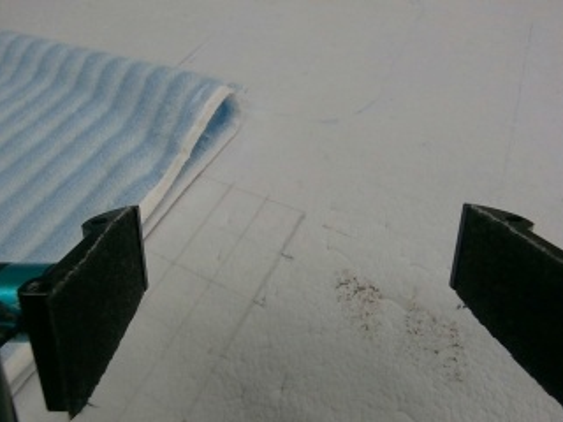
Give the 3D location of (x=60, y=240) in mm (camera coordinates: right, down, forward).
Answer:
(-99, 13, 165)

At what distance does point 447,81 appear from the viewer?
0.23 m

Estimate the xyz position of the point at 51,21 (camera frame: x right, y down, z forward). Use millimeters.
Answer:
(-197, -163, 315)

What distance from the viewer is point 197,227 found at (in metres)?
0.17

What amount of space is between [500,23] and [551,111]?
0.10 meters

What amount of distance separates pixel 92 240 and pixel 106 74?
0.592ft

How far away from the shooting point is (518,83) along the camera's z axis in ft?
0.74

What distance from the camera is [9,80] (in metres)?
0.26

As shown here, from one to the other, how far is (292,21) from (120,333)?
268 millimetres

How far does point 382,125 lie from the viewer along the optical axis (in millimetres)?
209

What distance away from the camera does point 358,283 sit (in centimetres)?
15.2

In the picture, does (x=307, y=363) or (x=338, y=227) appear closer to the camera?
(x=307, y=363)

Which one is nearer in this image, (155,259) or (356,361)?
(356,361)

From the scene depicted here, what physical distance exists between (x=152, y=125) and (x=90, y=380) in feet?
0.50

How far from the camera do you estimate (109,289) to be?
0.08 meters

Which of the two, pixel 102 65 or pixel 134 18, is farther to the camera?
pixel 134 18

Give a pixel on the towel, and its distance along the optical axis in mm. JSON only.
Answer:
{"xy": [18, 113], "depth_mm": 230}

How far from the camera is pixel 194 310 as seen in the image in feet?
0.48
